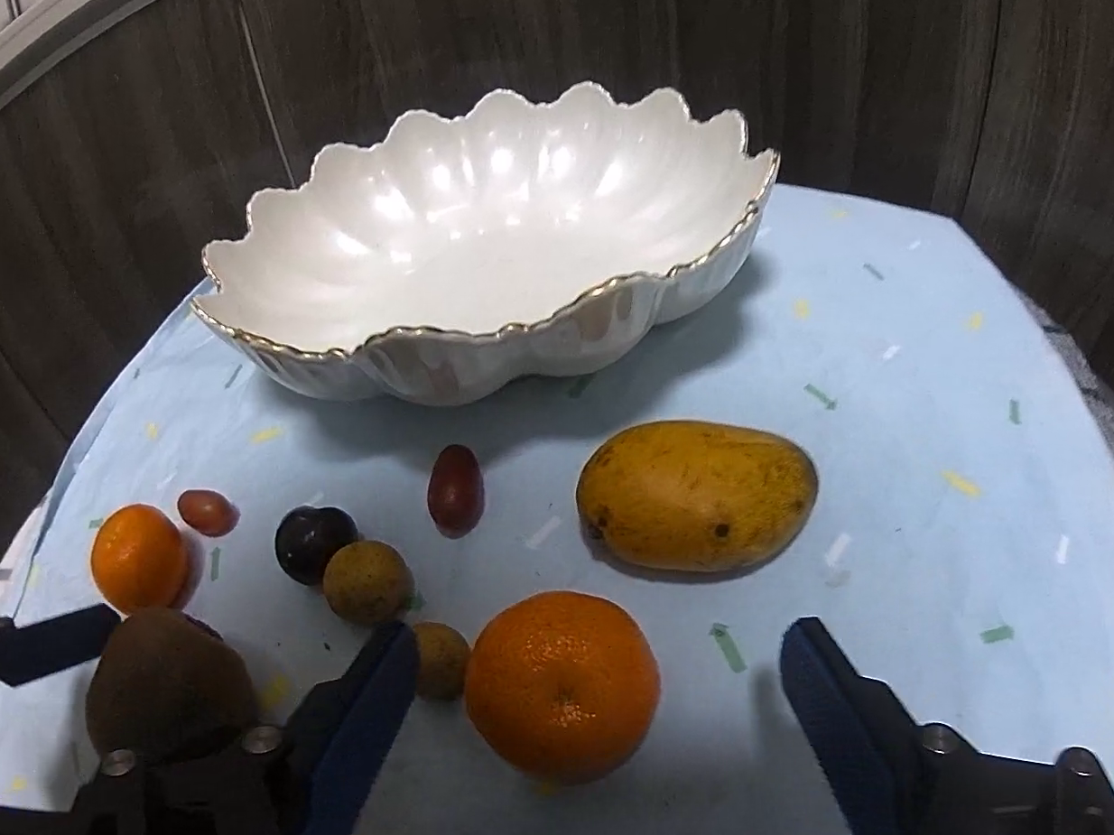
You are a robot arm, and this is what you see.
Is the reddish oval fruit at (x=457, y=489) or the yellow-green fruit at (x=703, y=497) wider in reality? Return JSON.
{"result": "yellow-green fruit"}
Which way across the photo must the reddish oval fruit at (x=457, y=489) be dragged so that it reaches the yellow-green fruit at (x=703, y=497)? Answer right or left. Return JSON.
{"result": "right"}
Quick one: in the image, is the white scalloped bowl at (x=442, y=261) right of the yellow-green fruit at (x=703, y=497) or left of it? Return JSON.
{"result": "left"}
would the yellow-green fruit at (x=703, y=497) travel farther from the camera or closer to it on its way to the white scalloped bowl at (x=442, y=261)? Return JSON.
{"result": "farther"}
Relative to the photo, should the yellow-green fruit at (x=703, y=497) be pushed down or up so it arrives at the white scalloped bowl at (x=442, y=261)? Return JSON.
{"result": "up"}
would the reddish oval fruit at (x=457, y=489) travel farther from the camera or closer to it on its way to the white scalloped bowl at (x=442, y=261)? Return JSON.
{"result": "farther"}
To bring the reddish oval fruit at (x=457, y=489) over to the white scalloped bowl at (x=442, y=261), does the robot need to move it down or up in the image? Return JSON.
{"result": "up"}
